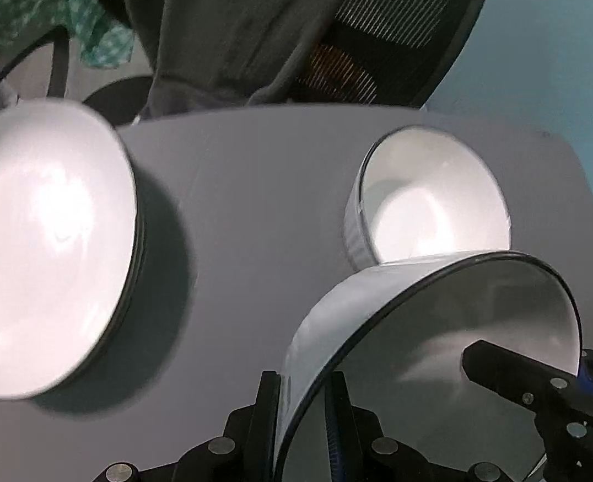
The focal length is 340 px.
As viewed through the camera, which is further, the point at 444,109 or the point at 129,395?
the point at 444,109

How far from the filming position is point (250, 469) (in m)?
0.064

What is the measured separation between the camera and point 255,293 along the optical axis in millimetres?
199

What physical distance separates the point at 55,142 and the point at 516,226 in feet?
1.182

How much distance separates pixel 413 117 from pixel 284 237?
153mm

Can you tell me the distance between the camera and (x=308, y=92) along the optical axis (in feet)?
1.325

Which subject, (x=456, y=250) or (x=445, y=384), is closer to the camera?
(x=445, y=384)

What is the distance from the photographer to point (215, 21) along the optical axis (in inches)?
12.66

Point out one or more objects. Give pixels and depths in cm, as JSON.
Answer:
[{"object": "dark garment", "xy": [302, 10], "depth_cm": 29.0}, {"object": "grey table", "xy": [236, 208], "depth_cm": 20.9}]

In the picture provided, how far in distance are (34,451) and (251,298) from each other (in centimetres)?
18.9

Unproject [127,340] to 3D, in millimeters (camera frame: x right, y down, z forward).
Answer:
(-101, 56, 176)

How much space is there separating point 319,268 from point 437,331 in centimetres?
9.7

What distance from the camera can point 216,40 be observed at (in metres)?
0.343

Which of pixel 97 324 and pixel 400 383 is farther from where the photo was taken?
pixel 97 324

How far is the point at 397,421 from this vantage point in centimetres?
12.8

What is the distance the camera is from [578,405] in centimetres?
6.3

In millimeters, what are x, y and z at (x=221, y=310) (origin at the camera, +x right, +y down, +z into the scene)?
(-44, 40, 193)

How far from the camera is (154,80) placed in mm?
415
